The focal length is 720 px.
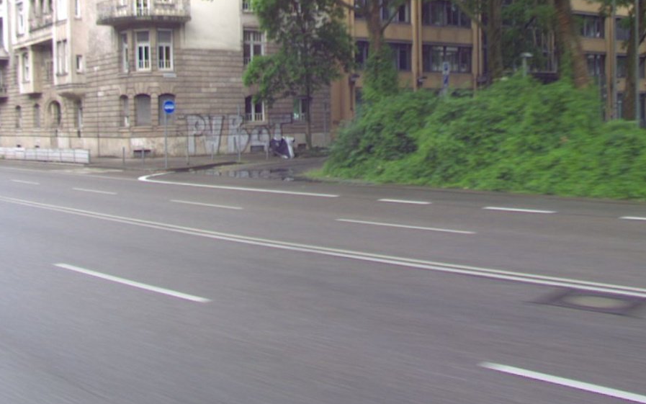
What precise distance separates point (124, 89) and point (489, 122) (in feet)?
80.6

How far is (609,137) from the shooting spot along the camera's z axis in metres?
18.7

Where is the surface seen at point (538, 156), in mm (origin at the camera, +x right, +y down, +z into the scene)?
(6003, -1256, 20245)

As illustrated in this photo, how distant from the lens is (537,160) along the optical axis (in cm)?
1999

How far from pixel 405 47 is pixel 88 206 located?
35.8 metres

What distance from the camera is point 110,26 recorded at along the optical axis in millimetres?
38803

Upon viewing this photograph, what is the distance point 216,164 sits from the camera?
3659 centimetres

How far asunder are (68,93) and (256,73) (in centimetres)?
1363

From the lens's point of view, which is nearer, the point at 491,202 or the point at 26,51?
the point at 491,202

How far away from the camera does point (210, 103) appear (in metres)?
41.2

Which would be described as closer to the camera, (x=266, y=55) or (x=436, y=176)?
(x=436, y=176)

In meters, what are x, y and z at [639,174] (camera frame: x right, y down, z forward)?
(7.71, -0.68, 17.77)

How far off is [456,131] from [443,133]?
1.55 feet

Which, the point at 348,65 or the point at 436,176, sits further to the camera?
the point at 348,65

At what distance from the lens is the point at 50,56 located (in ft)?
160

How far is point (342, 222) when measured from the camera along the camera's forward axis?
537 inches

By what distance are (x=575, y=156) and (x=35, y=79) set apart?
4145cm

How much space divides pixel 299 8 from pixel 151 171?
1265cm

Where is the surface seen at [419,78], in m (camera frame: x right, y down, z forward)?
(6.70, -8.39, 49.70)

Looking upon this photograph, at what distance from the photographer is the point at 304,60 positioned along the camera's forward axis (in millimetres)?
39101

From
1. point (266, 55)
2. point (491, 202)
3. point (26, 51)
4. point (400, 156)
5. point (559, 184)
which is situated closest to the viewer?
point (491, 202)

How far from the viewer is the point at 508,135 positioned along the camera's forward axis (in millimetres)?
21246

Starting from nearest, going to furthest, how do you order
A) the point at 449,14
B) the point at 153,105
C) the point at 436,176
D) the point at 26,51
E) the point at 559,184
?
the point at 559,184 < the point at 436,176 < the point at 153,105 < the point at 26,51 < the point at 449,14
